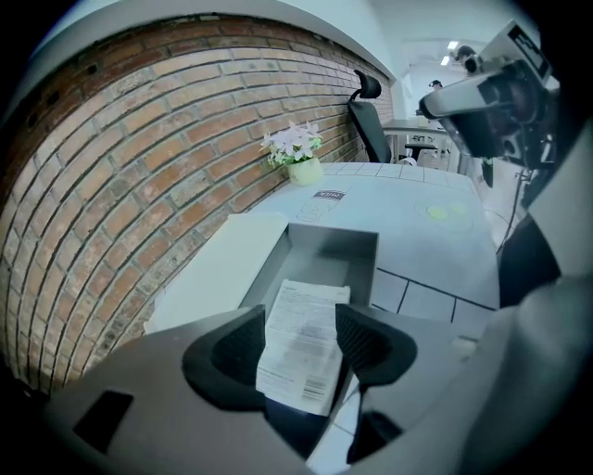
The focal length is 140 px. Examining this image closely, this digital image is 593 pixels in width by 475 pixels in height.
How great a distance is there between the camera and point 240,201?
0.429 meters

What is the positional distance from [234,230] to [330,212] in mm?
204

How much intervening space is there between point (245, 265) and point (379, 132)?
1155 mm

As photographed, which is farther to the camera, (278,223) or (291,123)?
(291,123)

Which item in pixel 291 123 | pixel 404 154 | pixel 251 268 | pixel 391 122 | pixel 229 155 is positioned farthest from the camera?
pixel 404 154

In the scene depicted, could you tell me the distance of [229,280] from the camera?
0.155 m

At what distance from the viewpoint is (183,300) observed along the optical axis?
14.8cm

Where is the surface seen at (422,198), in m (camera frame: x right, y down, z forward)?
(0.274, -0.085, 0.246)

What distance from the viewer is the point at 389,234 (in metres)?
0.217

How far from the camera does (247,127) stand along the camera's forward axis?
0.363 m

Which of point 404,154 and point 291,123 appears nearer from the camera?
point 291,123

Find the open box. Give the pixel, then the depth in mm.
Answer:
(324, 246), 214 mm

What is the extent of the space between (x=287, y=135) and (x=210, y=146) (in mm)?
218

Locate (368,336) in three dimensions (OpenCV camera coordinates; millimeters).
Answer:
(42, 60, 69)

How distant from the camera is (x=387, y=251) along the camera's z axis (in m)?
0.195

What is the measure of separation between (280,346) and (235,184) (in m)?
0.431

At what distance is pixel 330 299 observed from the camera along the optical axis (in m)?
0.163

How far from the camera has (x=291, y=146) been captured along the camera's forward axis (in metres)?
0.346
